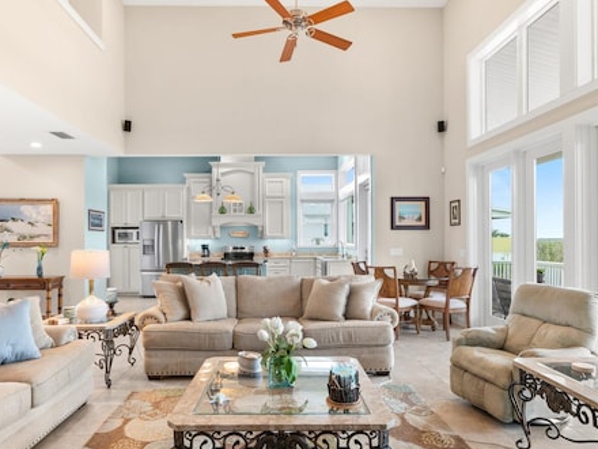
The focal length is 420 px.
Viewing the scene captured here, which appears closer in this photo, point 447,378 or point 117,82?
point 447,378

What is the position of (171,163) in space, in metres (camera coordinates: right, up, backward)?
(-2.80, 1.32, -9.19)

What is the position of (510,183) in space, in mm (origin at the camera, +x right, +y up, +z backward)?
(2470, 476, -5138)

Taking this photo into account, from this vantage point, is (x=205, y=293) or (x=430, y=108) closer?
(x=205, y=293)

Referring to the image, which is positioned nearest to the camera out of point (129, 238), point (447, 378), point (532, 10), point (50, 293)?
point (447, 378)

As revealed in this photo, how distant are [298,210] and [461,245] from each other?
3893 mm

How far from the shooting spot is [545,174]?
4544 mm

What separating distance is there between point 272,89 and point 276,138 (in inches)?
28.9

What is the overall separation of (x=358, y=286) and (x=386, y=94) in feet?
11.8

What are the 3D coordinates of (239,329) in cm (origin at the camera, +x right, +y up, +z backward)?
(-53, -95, -371)

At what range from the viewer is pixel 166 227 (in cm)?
863

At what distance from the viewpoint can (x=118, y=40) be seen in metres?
6.14

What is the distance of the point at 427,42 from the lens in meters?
6.64

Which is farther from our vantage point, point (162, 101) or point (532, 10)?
point (162, 101)

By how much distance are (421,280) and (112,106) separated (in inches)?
189

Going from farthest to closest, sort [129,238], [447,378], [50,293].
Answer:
[129,238], [50,293], [447,378]

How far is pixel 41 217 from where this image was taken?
6063mm

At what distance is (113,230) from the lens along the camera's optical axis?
873 cm

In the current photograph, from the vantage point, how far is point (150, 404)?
307 cm

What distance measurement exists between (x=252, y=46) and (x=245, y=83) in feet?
1.80

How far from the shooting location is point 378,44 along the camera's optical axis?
259 inches

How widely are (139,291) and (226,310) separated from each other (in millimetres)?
5196

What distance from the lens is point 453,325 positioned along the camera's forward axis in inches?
235
